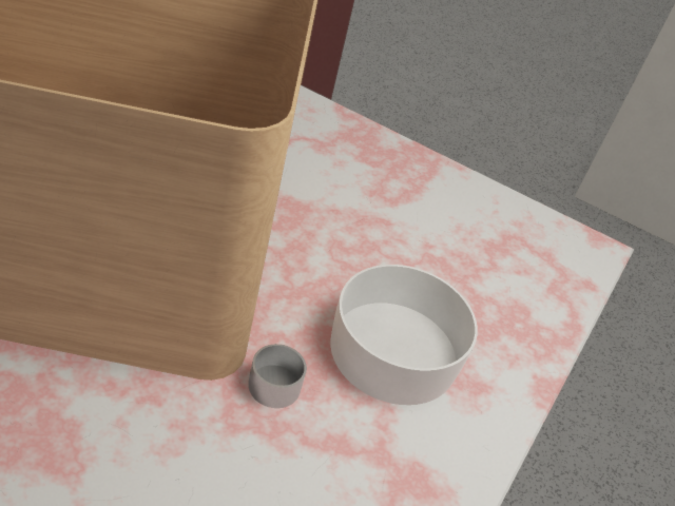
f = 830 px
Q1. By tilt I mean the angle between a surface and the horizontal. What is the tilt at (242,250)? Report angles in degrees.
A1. 90 deg

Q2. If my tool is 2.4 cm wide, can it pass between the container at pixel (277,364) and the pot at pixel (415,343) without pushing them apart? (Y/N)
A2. Y

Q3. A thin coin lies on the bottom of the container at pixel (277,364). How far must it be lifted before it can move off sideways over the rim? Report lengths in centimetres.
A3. 2.5 cm

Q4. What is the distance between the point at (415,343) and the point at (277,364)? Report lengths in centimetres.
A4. 12.8 cm

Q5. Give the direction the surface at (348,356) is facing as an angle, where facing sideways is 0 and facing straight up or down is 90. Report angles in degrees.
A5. 2 deg

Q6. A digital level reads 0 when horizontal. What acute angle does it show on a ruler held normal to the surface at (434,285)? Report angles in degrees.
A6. 1 deg

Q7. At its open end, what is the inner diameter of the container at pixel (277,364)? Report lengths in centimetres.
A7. 4.0 cm

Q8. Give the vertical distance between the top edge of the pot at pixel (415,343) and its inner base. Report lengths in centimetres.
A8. 4.6 cm

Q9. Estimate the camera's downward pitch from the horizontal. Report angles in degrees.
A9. 42 deg

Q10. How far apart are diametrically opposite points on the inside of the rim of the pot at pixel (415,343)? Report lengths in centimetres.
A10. 11.3 cm

